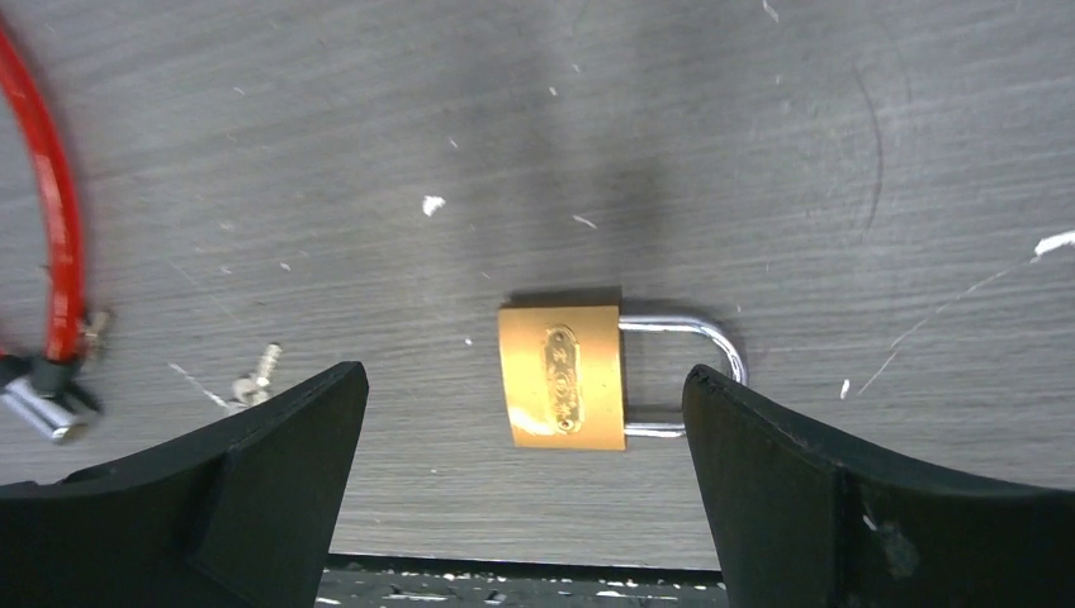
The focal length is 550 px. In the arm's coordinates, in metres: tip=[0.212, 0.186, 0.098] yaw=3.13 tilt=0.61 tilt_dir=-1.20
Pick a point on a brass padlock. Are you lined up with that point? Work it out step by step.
Brass padlock: pixel (562, 364)
Where the gripper would land if lowered vertically: (576, 290)
Error right in the image ≈ -0.003 m
Error up in the image ≈ -0.026 m
Image right, in the arm's axes = (cos(yaw), sin(yaw)) = (cos(3.13), sin(3.13)) = (-1.000, 0.012)
Image up, in the arm's axes = (-sin(yaw), cos(yaw)) = (-0.012, -1.000)
Move = error right × image right + error up × image up = -0.003 × (-1.000, 0.012) + (-0.026) × (-0.012, -1.000) = (0.003, 0.026) m
Goal = tip + move = (0.212, 0.186) + (0.003, 0.026) = (0.215, 0.212) m
Length of the move = √(0.003² + 0.026²) = 0.026 m
Lined up (within 0.02 m)? 0.026 ≥ 0.02, so no
